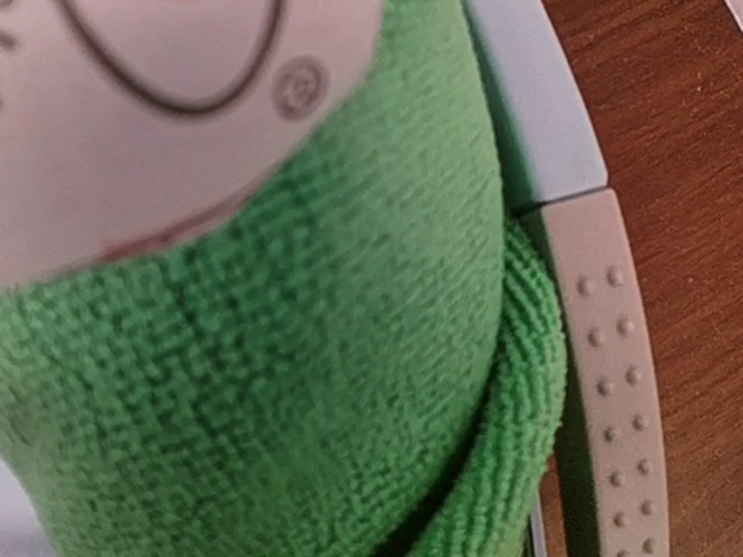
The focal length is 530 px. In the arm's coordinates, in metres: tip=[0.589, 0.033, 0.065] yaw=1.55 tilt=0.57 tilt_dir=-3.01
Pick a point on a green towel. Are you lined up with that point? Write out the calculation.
Green towel: at (299, 406)
Spot straight below the gripper: (329, 454)
Offset right in the picture ≈ 0.004 m
Offset up in the picture ≈ 0.032 m
Picture right, in the arm's axes = (cos(yaw), sin(yaw)) = (cos(1.55), sin(1.55)) = (0.021, 1.000)
Picture up, in the arm's axes = (-sin(yaw), cos(yaw)) = (-1.000, 0.021)
Move = offset right · picture right + offset up · picture up = 0.004 · (0.021, 1.000) + 0.032 · (-1.000, 0.021) = (-0.032, 0.005) m
Goal = tip + move = (0.589, 0.033) + (-0.032, 0.005) = (0.557, 0.038) m
Distance to move = √((-0.032)² + 0.005²) = 0.032 m
Lined up (within 0.02 m)? 0.032 ≥ 0.02, so no
